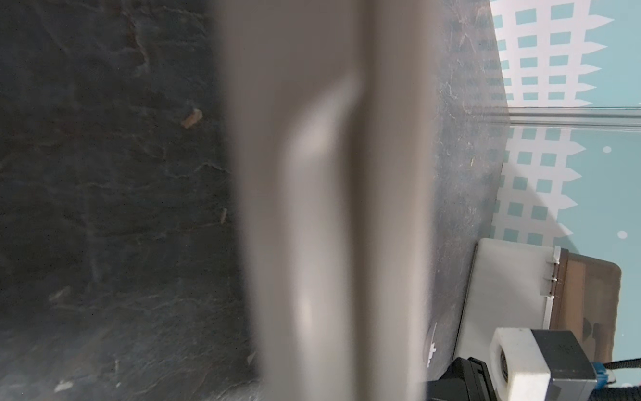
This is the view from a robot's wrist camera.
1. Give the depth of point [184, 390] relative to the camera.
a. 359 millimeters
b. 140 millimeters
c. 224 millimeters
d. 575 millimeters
b. 140 millimeters
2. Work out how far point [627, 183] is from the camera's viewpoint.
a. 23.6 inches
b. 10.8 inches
a. 23.6 inches
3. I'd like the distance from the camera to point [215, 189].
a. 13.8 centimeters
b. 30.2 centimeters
a. 13.8 centimeters
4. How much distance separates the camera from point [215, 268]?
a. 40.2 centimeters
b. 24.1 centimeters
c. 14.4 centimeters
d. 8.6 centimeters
c. 14.4 centimeters
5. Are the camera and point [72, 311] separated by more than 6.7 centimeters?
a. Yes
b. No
a. Yes
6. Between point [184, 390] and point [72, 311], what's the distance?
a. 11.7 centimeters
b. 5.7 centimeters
b. 5.7 centimeters
